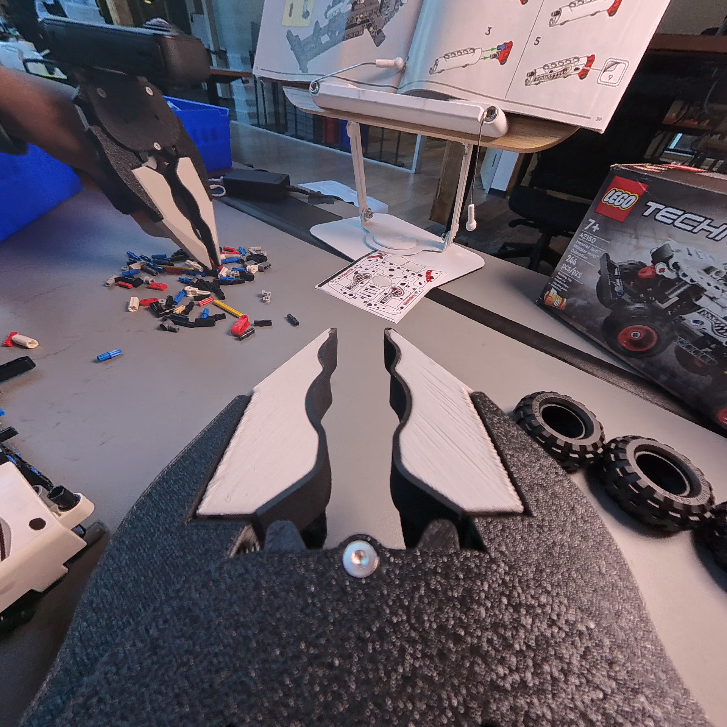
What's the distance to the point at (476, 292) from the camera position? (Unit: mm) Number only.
369

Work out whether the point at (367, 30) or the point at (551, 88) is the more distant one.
point at (367, 30)

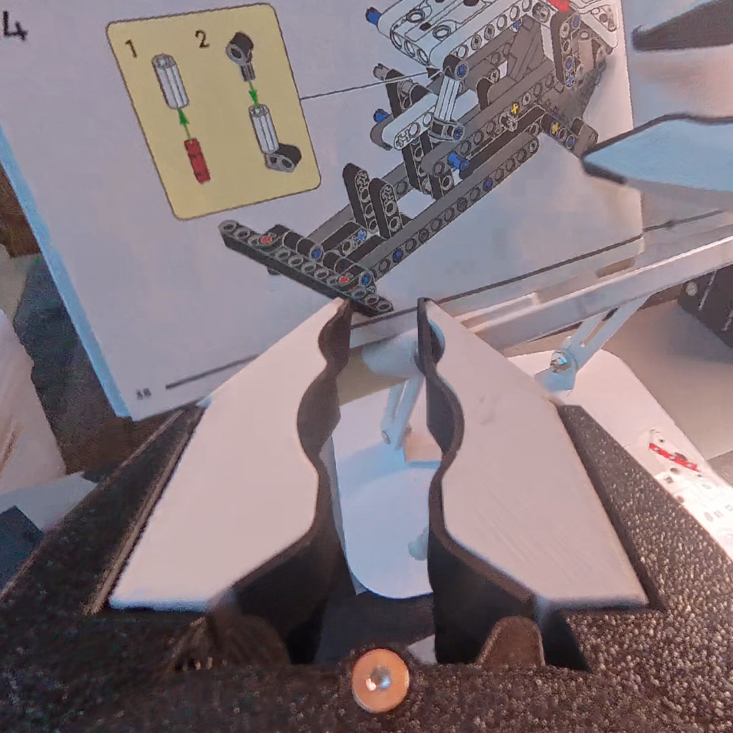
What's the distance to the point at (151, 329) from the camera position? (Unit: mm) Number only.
137

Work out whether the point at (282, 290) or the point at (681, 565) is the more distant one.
point at (282, 290)

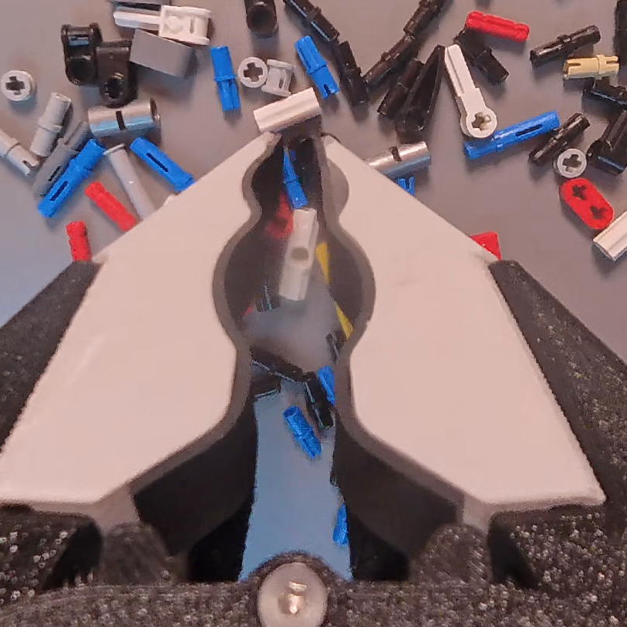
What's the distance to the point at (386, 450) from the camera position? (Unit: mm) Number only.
73

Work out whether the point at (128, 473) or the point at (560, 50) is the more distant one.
point at (560, 50)

